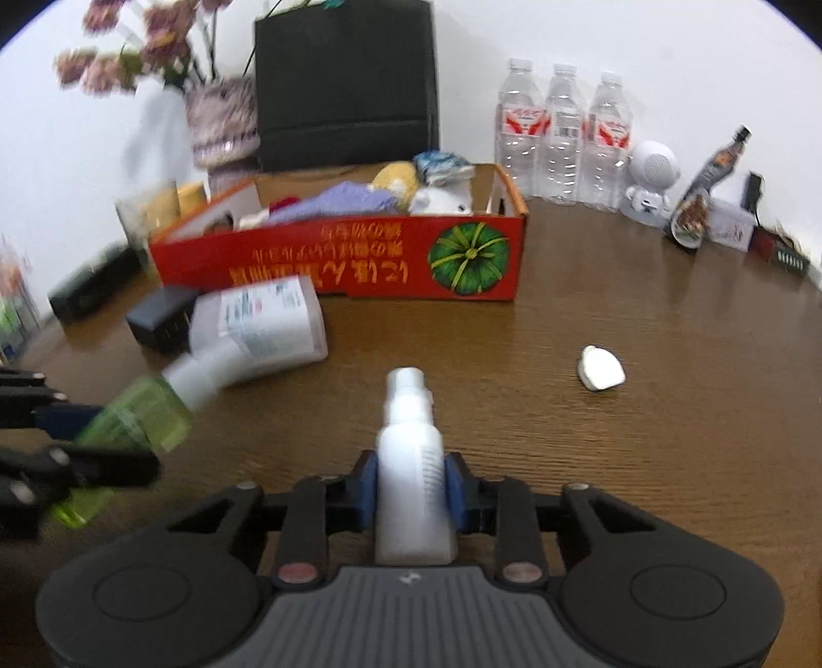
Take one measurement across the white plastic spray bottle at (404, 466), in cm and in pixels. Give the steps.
Real span ~ 2.2 cm
Edge pixels: (378, 466), (444, 466)
Span in the image = 444 - 378 = 66 px
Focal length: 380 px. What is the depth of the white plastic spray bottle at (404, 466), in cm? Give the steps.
Depth = focal length * real span / span in the image = 380 * 2.2 / 66 = 12.7 cm
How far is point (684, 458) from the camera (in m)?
0.168
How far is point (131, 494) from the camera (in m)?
0.162
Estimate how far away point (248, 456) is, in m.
0.185
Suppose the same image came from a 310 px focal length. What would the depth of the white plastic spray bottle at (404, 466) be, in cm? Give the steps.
Depth = focal length * real span / span in the image = 310 * 2.2 / 66 = 10.3 cm
